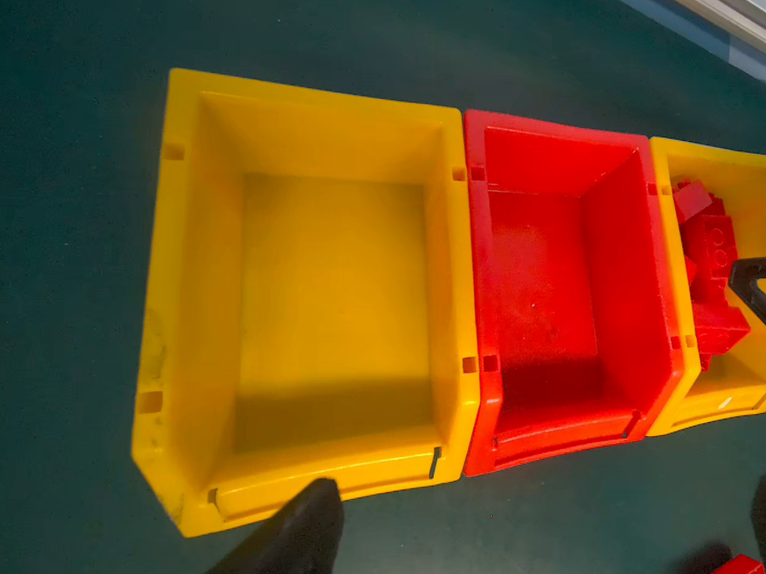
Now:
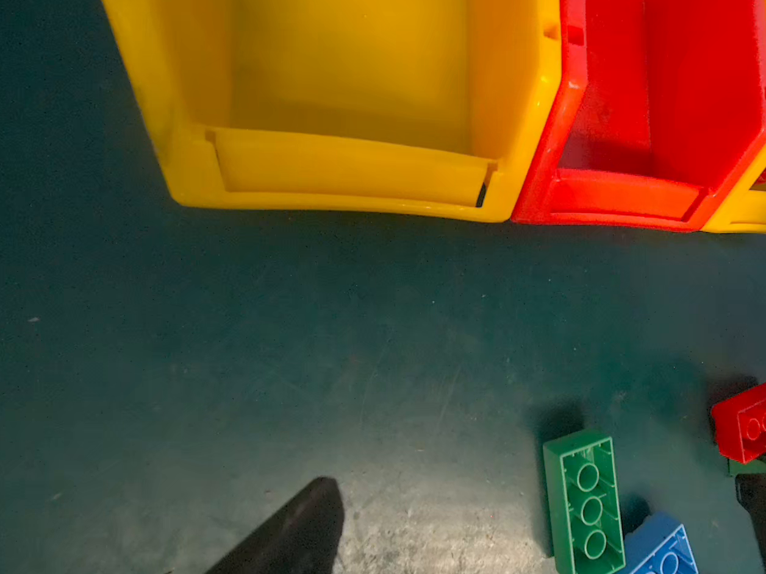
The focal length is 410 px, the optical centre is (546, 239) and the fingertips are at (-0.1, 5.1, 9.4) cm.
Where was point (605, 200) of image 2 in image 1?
[545, 442]
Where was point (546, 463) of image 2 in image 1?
out of view
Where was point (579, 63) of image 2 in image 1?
[493, 385]
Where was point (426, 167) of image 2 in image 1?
[382, 463]
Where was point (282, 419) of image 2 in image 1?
out of view
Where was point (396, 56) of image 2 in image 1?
[369, 339]
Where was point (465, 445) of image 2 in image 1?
out of view
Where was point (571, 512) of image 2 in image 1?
out of view
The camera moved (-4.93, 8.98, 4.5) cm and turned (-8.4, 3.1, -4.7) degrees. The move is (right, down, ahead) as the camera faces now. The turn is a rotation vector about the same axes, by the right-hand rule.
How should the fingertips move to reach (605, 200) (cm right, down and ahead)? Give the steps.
Same point in image 1: (545, 442)
Lens distortion: small, but non-square pixels can throw off triangulation
Estimated depth ≈ 19.8 cm
Right of the camera = (x − centre x) × depth ÷ focal length = (605 − 546) × 19.8 ÷ 410 = 2.8 cm
Down from the camera = (y − centre y) × depth ÷ focal length = (200 − 239) × 19.8 ÷ 410 = -1.9 cm
Offset = (right, down, depth) − fingertips = (2.8, -1.9, 19.8) − (-0.1, 5.1, 9.4) = (2.9, -7.0, 10.4) cm
Between the fingers? no
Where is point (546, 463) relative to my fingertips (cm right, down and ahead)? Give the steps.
Same point in image 1: out of view, so can't triangulate
Estimated depth ≈ 21.2 cm
Right of the camera ≈ 0.0 cm
Down from the camera ≈ 10.8 cm
Offset = (right, down, depth) − fingertips = (0.0, 10.8, 21.2) − (-0.1, 5.1, 9.4) = (0.1, 5.7, 11.8) cm
Between the fingers? no
